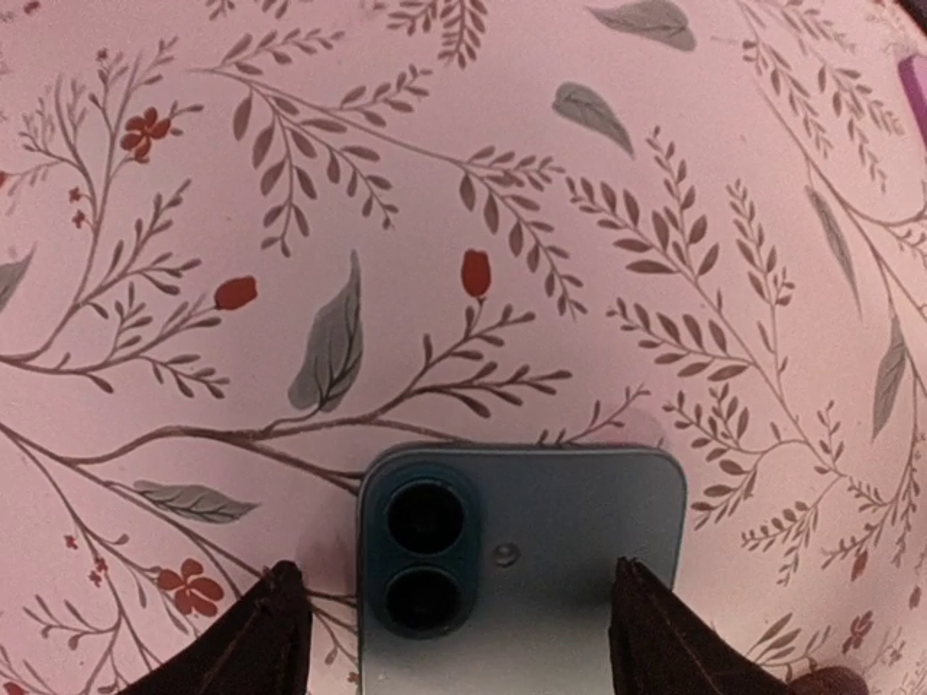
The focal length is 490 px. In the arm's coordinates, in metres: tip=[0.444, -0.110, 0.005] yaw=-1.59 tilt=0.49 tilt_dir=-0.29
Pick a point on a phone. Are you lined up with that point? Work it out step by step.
Phone: pixel (490, 546)
Spot straight below the gripper: (457, 580)
Gap right in the picture ≈ 0.008 m
Gap up in the picture ≈ 0.008 m
Picture right, in the arm's axes = (cos(yaw), sin(yaw)) = (cos(-1.59), sin(-1.59)) = (-0.019, -1.000)
Picture up, in the arm's axes = (-sin(yaw), cos(yaw)) = (1.000, -0.019)
Move = gap right × picture right + gap up × picture up = 0.008 × (-0.019, -1.000) + 0.008 × (1.000, -0.019) = (0.008, -0.008) m
New position = tip + move = (0.444, -0.110) + (0.008, -0.008) = (0.452, -0.118) m
Distance to move = √(0.008² + (-0.008)²) = 0.011 m
Lined up (within 0.02 m)? 0.011 < 0.02, so yes
